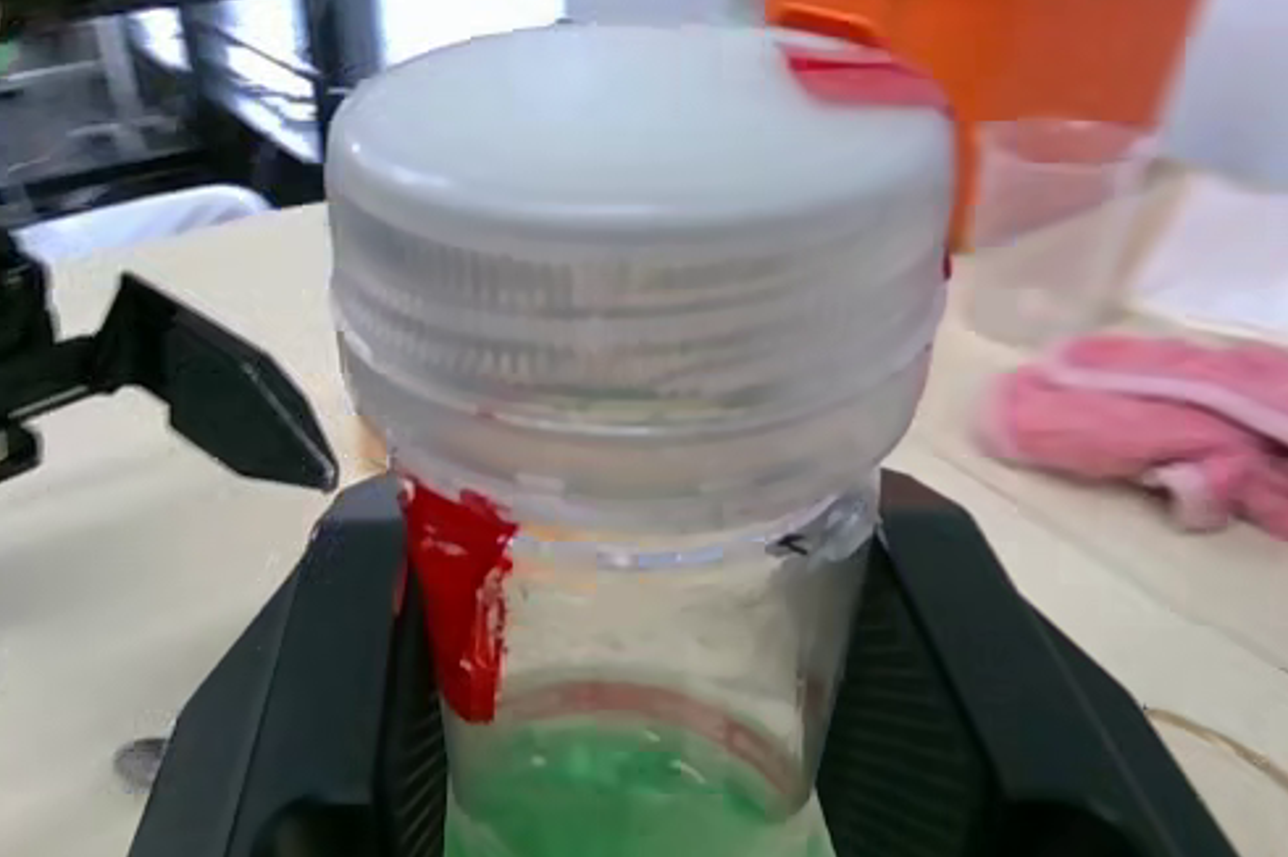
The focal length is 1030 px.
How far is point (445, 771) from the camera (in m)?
0.075
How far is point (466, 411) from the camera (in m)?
0.060
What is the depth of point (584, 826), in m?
0.076
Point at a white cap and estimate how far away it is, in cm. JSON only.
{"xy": [637, 282], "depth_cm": 5.5}
